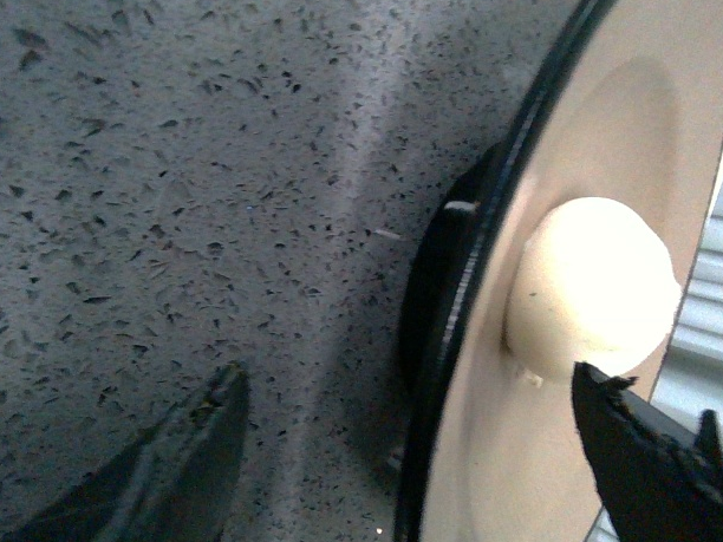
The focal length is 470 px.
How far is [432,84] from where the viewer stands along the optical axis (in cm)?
13.1

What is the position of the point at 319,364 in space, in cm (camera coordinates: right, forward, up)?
(-1.1, 12.2, -2.4)

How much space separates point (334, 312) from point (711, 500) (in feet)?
0.27

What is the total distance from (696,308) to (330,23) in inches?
22.40

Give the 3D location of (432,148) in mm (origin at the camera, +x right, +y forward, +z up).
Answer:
(21, 136, 36)

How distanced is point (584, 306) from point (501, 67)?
0.272 feet

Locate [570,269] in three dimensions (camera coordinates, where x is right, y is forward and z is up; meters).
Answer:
(0.055, 0.124, 0.000)

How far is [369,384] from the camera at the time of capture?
0.459 feet

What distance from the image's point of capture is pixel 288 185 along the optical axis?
102 millimetres

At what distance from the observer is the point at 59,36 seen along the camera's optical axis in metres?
0.07

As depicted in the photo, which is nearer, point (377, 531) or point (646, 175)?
point (377, 531)

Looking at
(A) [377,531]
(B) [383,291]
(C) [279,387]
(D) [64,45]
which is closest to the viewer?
(D) [64,45]

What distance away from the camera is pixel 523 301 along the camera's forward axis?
0.13m

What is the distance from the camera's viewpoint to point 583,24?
67 mm

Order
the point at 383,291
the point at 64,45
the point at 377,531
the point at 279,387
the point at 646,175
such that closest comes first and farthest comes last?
1. the point at 64,45
2. the point at 279,387
3. the point at 383,291
4. the point at 377,531
5. the point at 646,175

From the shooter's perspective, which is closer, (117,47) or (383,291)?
(117,47)

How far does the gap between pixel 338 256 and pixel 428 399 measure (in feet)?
0.19

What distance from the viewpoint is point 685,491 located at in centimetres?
6.8

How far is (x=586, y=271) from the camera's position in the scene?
0.12 m

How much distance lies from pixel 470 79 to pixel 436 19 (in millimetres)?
24

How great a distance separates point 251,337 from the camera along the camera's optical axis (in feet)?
0.34

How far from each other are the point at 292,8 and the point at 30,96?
0.05 meters

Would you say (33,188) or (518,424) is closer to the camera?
(33,188)
